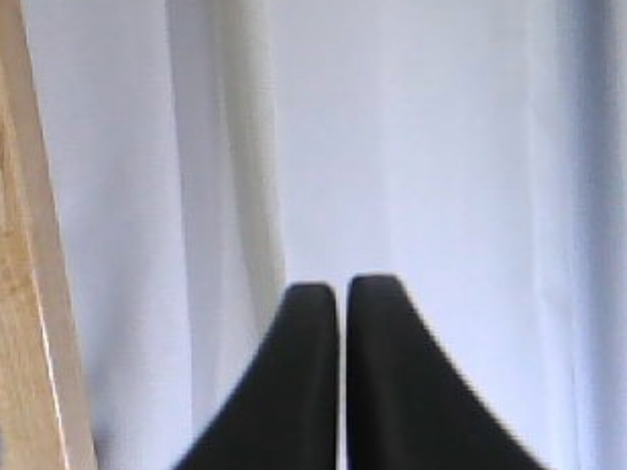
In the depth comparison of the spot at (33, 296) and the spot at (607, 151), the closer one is the spot at (33, 296).
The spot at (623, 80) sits 828mm from the camera.
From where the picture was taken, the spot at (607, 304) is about 929mm away.
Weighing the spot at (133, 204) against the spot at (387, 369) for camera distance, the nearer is the spot at (387, 369).
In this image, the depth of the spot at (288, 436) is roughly 84mm.
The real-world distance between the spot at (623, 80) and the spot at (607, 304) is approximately 216mm.
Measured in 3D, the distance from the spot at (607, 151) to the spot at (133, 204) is 416mm.
